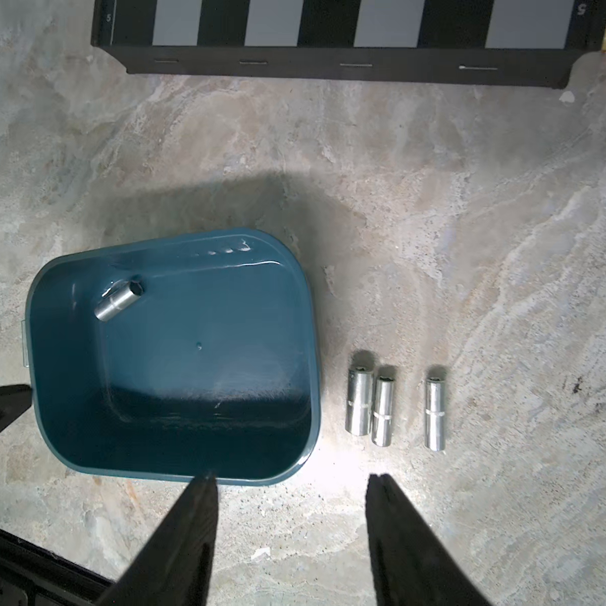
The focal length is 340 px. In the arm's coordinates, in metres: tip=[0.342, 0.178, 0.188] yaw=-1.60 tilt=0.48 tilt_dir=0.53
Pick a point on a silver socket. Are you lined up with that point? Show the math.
Silver socket: at (360, 377)
Where the gripper would land: (348, 354)
Error right in the picture ~ 0.010 m
Error up in the picture ~ -0.012 m
Picture right, in the arm's axes = (cos(yaw), sin(yaw)) = (cos(-1.60), sin(-1.60)) = (-0.029, -1.000)
Picture up, in the arm's axes = (-sin(yaw), cos(yaw)) = (1.000, -0.029)
Move = error right * picture right + error up * picture up = 0.010 * (-0.029, -1.000) + (-0.012) * (1.000, -0.029) = (-0.012, -0.010) m
New position = tip + move = (0.342, 0.178) + (-0.012, -0.010) = (0.330, 0.168) m
Length of the move = sqrt((-0.012)**2 + (-0.010)**2) = 0.016 m
Lined up (within 0.02 m)? 0.016 < 0.02, so yes
